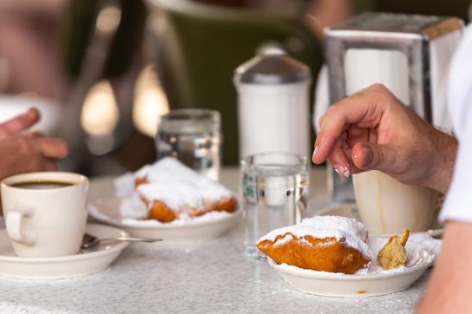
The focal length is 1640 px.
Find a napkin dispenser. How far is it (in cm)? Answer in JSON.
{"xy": [391, 65], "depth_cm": 178.9}
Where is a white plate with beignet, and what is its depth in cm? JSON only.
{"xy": [341, 258], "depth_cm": 144.3}
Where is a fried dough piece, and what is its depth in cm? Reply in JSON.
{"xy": [315, 253], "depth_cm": 144.6}
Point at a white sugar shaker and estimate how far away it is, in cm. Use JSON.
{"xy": [273, 105], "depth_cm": 188.3}
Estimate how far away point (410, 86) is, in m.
1.78
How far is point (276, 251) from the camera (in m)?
1.47
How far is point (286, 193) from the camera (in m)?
1.60
